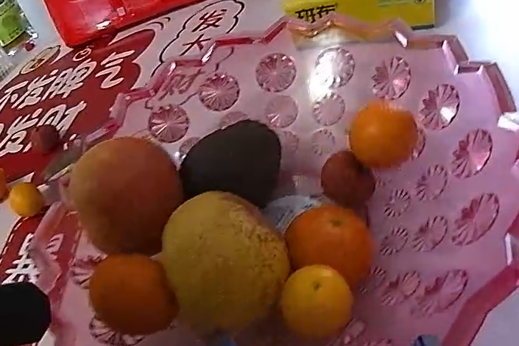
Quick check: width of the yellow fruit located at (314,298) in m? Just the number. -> 0.032
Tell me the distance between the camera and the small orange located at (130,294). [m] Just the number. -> 0.187
